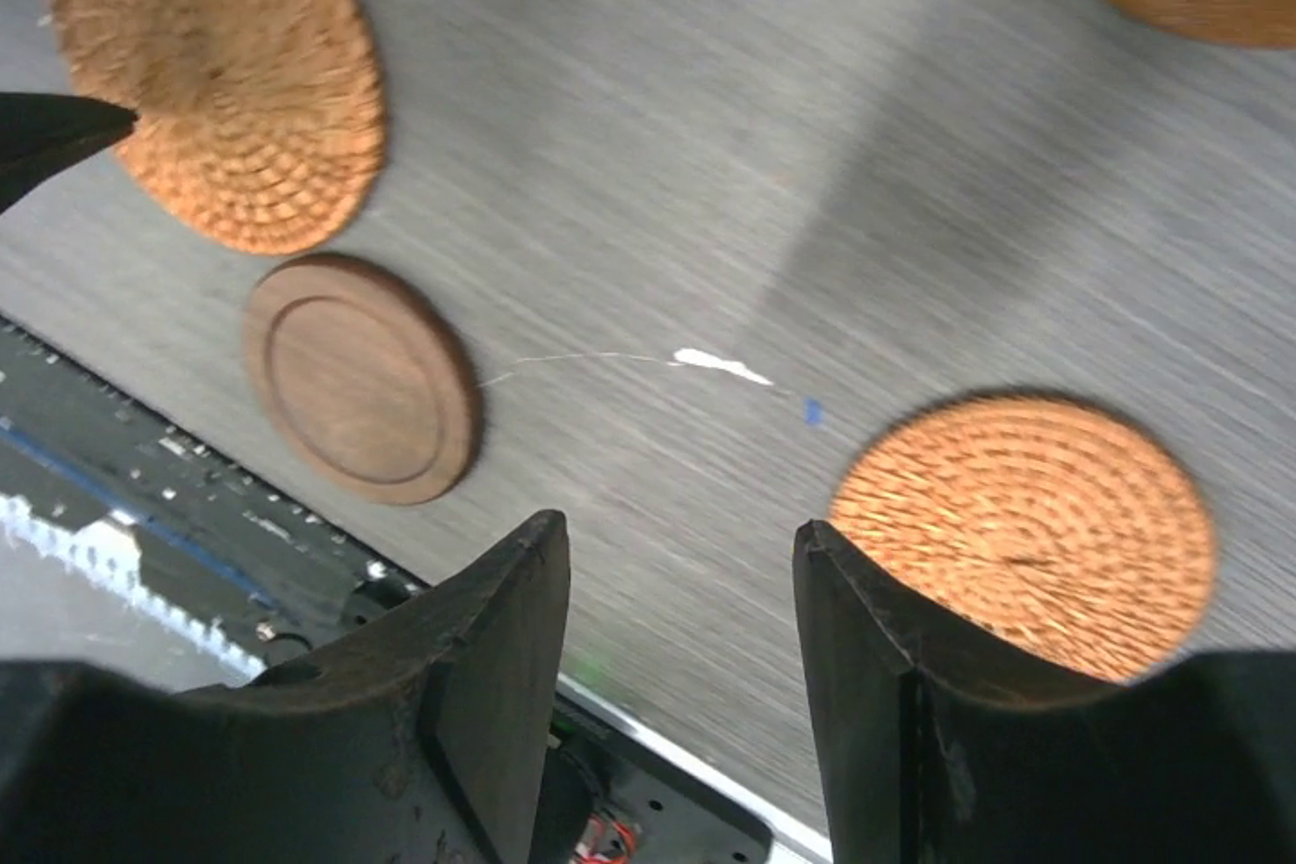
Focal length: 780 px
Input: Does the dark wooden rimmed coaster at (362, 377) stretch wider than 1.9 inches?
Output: Yes
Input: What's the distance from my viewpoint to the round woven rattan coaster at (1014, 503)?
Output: 8.2 inches
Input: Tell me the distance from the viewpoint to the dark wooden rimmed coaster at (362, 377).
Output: 10.2 inches
